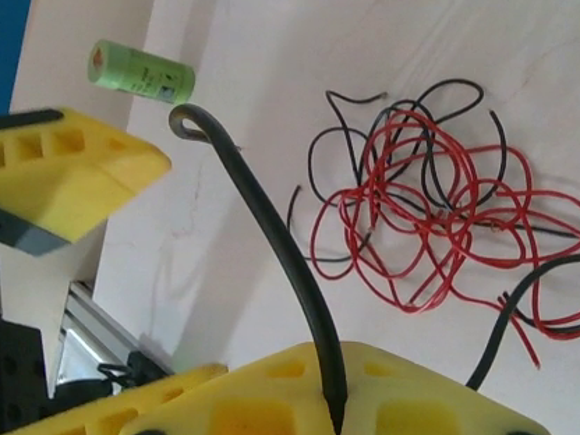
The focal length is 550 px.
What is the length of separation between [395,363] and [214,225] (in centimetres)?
51.9

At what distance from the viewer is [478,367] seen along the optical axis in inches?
13.93

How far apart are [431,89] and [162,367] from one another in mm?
438

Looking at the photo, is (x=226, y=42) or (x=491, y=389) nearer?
(x=491, y=389)

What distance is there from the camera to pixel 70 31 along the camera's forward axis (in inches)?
29.33

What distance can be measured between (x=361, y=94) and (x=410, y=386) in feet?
1.311

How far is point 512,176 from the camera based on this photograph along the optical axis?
35.2 cm

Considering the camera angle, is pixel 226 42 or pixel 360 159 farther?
pixel 226 42

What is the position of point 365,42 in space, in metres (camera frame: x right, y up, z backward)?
(0.065, 0.149, -0.453)

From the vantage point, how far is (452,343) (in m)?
0.378

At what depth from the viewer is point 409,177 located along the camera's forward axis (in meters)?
0.412

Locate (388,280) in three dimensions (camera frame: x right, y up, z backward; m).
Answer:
(0.075, -0.048, -0.419)

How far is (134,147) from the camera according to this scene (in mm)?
187

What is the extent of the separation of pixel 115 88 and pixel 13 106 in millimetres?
213

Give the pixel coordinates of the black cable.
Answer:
[268, 232]

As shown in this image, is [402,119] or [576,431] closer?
[576,431]

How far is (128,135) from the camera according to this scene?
7.43 inches

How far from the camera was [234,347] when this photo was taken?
0.552 m
